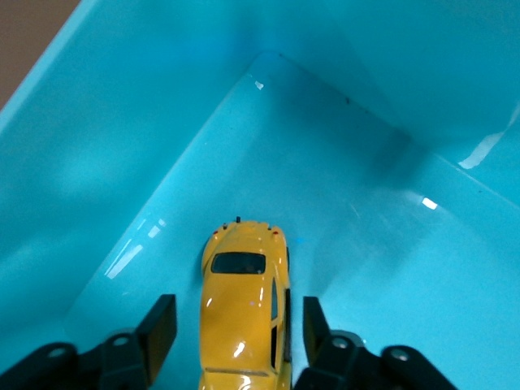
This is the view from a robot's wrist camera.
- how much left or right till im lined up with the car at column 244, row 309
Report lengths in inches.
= right by 0.1
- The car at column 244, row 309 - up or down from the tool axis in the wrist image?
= up
